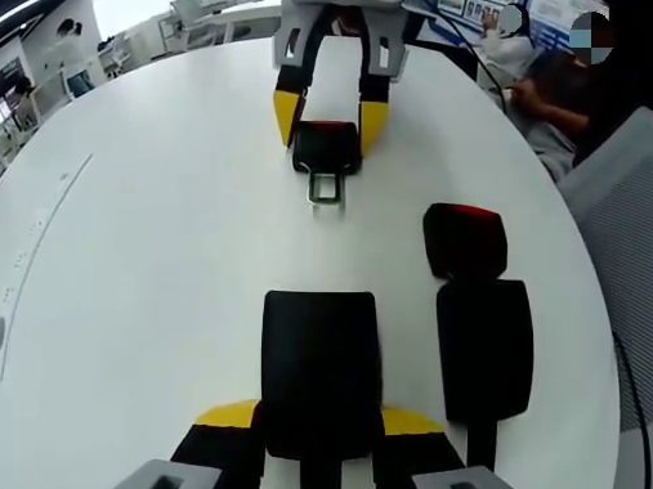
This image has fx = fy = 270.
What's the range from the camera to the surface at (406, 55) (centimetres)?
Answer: 17.1 cm, roughly.
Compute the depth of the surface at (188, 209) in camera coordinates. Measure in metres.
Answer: Looks like 0.189 m.
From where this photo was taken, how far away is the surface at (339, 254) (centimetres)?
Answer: 17.0 cm or so.
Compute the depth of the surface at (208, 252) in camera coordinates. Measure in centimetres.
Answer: 16.8 cm or so.
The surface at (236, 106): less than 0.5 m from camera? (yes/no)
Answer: Yes.
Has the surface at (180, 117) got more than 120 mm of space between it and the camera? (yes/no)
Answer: Yes.
